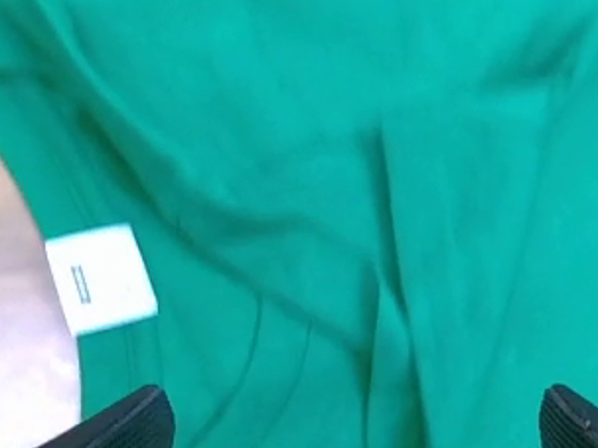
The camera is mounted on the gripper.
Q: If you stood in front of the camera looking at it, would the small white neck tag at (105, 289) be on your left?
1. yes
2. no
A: 2
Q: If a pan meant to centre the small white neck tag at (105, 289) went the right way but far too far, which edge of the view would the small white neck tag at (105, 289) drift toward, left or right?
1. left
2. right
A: 2
